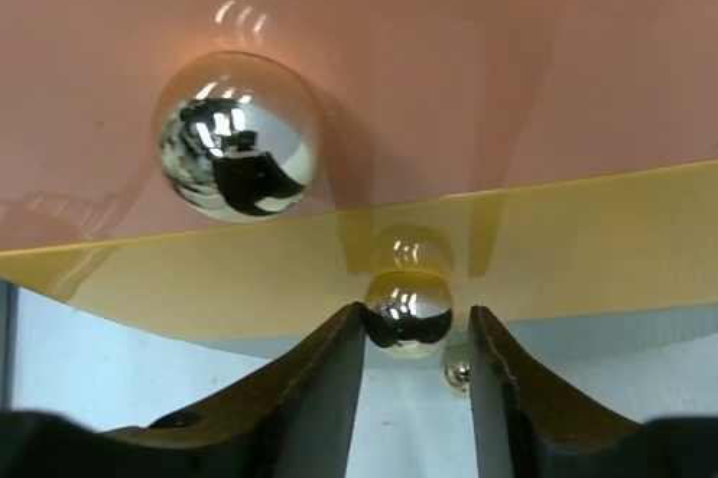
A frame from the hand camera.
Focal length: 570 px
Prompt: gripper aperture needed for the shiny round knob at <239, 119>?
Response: 0.8 inches wide.

